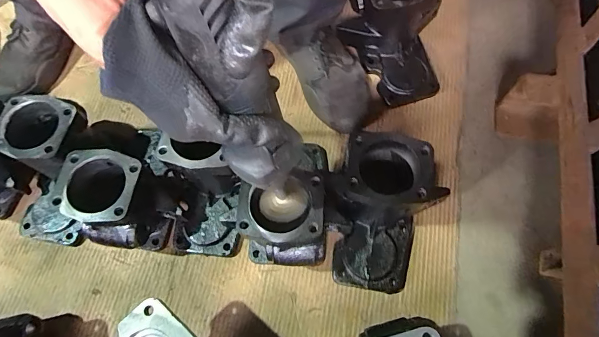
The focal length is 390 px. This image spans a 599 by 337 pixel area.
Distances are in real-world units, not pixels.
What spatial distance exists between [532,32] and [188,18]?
25.12 inches

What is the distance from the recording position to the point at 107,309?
53.9cm

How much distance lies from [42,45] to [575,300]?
82.5 cm

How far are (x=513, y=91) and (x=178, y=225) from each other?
532 mm

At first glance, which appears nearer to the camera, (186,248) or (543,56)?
(186,248)

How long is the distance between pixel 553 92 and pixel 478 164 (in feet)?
0.454

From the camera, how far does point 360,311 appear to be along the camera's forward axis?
1.723 feet

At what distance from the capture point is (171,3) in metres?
0.234

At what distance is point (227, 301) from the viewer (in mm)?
536

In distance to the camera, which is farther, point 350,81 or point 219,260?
point 350,81

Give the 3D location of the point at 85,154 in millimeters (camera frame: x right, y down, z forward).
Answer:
(-269, -18, 484)

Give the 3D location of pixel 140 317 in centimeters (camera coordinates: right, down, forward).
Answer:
(-17.1, 16.1, 41.4)

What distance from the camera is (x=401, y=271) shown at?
532 millimetres

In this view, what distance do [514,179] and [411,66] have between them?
238mm

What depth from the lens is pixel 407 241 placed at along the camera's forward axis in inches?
21.47

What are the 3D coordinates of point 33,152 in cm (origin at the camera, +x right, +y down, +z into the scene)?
(-34.1, -2.0, 49.4)

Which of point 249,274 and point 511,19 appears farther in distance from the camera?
point 511,19

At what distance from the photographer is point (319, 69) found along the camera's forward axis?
0.600m

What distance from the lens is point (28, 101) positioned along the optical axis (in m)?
0.520

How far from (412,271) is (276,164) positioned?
300 millimetres

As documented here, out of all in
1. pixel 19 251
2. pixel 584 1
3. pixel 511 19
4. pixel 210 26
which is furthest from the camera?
pixel 511 19

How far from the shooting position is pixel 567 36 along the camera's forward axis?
20.37 inches

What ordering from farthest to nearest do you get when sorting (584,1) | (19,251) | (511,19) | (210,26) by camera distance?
(511,19) → (19,251) → (584,1) → (210,26)
